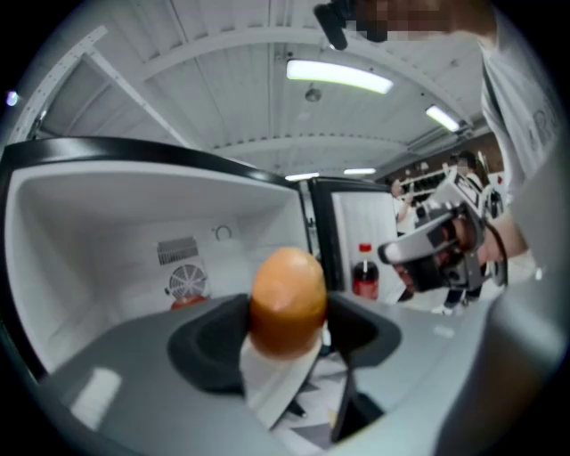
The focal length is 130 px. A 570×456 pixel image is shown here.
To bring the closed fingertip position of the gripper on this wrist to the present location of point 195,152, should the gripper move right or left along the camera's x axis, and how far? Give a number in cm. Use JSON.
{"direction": "left", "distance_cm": 9.8}

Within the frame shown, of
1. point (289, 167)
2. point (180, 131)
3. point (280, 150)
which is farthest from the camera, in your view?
point (289, 167)

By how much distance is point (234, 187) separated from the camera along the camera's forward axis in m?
0.17

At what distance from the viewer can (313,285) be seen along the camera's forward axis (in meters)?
0.08

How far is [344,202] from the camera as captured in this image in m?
0.30

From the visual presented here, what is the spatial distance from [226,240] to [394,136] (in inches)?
165.04

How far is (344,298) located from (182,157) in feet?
0.57

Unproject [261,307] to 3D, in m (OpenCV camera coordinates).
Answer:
(-0.015, 0.049, 0.075)

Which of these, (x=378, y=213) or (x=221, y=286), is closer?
(x=221, y=286)

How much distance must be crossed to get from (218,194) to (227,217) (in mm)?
196

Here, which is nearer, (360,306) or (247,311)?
(360,306)

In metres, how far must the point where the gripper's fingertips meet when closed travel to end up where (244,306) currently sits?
0.05

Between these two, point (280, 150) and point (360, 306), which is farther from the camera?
point (280, 150)

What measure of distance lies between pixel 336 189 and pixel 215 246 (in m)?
0.33

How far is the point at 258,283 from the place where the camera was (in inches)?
3.34

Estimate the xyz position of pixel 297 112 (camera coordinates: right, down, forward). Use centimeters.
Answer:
(17.7, -183.0, 173.5)

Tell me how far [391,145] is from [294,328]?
4362 millimetres

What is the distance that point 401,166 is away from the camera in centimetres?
343.4

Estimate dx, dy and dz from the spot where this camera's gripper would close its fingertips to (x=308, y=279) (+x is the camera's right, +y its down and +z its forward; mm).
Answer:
(7, -19, -25)

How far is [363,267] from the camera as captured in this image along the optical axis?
273 mm

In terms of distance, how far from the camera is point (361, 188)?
1.122 feet

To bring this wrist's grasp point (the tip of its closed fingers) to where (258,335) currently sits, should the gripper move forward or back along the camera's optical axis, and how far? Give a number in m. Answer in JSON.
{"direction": "back", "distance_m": 0.036}

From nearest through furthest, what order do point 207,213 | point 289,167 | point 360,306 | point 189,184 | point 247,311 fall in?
point 360,306 < point 247,311 < point 189,184 < point 207,213 < point 289,167

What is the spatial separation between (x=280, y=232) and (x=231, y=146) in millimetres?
2720

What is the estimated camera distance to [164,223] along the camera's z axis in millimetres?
220

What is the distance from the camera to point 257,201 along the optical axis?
0.26m

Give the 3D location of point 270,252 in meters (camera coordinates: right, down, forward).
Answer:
(-0.039, 0.061, 0.332)
